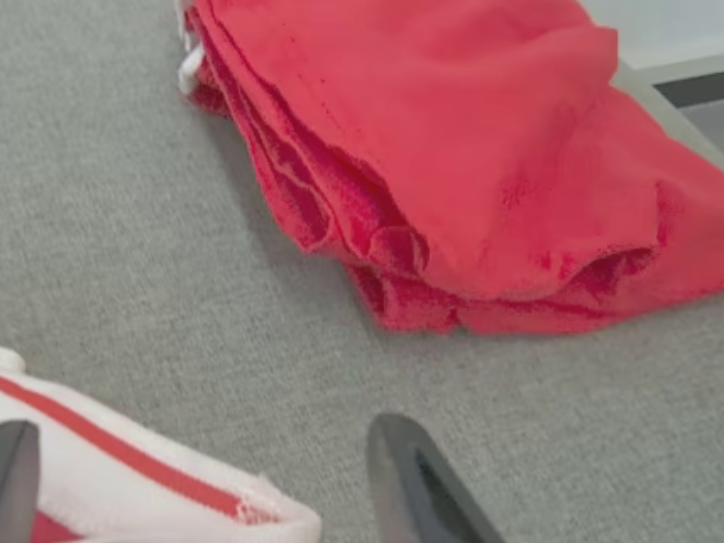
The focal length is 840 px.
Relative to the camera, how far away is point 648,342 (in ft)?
0.867

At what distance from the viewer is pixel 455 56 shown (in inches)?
11.07

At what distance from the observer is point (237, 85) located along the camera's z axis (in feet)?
0.838

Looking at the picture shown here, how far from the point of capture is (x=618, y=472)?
0.757 ft

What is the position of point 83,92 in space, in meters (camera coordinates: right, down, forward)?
(-0.098, -0.063, 0.295)

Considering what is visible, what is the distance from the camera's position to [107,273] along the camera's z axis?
0.239 metres

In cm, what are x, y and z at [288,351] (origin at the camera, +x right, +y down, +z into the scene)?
(-2.1, 2.2, 23.4)

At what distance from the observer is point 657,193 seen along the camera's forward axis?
0.832 feet

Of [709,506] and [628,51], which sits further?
[628,51]

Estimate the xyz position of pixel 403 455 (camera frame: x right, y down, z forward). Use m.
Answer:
(0.005, 0.023, 0.103)

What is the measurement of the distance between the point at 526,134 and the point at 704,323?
84 mm

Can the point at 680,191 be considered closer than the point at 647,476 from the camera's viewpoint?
No

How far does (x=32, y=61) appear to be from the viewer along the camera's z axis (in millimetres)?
305

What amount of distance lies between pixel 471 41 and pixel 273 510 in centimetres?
19.0

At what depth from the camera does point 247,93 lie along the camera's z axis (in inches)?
9.51

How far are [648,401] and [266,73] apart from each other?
0.143 metres

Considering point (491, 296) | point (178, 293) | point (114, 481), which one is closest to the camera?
point (114, 481)

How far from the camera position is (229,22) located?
25.9 centimetres

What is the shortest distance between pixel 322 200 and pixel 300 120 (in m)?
0.026

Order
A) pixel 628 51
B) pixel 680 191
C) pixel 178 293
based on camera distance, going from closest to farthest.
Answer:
pixel 178 293, pixel 680 191, pixel 628 51

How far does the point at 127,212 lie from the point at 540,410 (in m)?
0.137

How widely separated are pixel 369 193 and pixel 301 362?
0.049m
